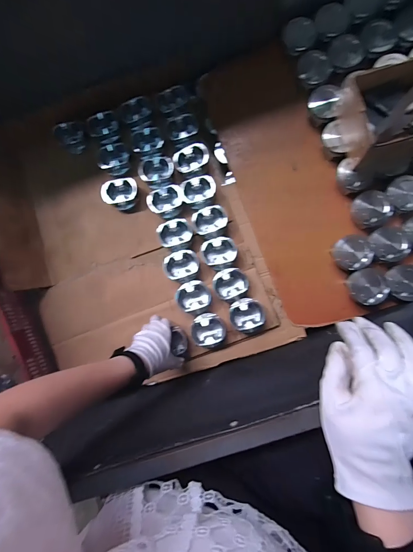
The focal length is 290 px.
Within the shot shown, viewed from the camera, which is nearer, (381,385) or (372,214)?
(381,385)

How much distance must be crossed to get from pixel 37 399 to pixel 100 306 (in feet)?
1.319

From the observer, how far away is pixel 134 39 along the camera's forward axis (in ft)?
2.084

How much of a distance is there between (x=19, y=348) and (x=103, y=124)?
0.740 m

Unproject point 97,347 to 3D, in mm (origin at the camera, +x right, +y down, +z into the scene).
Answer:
(-258, 169, 677)

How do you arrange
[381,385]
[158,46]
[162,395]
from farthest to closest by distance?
1. [158,46]
2. [162,395]
3. [381,385]

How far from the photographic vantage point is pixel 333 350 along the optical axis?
1.004 feet

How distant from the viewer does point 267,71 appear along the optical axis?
2.280 ft

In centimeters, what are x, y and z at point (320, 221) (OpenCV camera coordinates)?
(27.4, -13.1, 69.1)

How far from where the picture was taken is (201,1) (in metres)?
0.620

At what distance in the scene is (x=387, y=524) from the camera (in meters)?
0.246

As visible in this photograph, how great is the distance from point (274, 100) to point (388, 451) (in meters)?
0.757

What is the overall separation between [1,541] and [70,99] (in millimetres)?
802

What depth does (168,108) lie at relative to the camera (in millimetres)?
694

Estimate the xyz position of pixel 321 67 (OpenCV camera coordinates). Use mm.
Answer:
(252, -455, 628)

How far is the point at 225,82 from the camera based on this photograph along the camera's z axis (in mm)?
721

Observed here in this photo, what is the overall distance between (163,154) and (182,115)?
0.334 feet

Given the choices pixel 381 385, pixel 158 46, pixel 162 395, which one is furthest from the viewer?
pixel 158 46

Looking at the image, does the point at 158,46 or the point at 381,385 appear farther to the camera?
the point at 158,46

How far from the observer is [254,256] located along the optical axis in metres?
0.672

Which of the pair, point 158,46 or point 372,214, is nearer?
point 372,214

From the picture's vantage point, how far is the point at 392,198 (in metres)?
0.599

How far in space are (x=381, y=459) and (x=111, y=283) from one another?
24.16 inches
